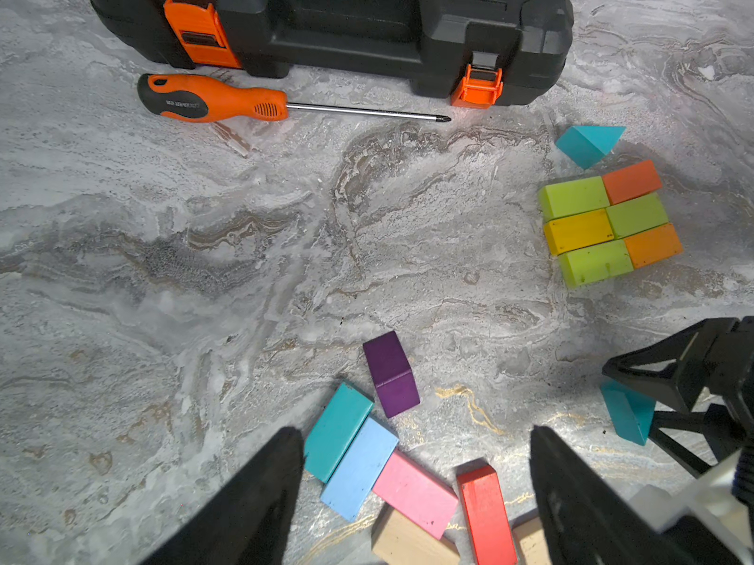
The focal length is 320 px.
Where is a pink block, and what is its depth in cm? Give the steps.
Location: (426, 501)
Opposite edges: (382, 470), (450, 518)
Span in pixels = sqrt((450 - 382)^2 + (518 - 470)^2) = 83 px
Physical span ≈ 6.0 cm
Distance from the camera = focal length * physical span / span in pixels = 320 * 6.0 / 83 = 23.1 cm
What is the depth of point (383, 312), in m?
0.27
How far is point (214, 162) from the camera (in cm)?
27.1
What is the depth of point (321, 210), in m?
0.28
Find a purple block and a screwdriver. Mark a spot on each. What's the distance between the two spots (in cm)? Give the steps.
Purple block: pixel (388, 363), depth ≈ 24.1 cm
Screwdriver: pixel (196, 99), depth ≈ 25.2 cm
Gap across the image ≈ 24.7 cm
Depth gap = 25.2 - 24.1 = 1.1 cm
Straight-line distance = sqrt(gap across the image^2 + depth gap^2) = sqrt(24.7^2 + 1.1^2) = 24.7 cm
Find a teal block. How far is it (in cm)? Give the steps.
Location: (341, 420)
Opposite edges: (317, 422), (350, 442)
Span in pixels = sqrt((350 - 317)^2 + (442 - 422)^2) = 39 px
Physical span ≈ 2.9 cm
Distance from the camera = focal length * physical span / span in pixels = 320 * 2.9 / 39 = 23.8 cm
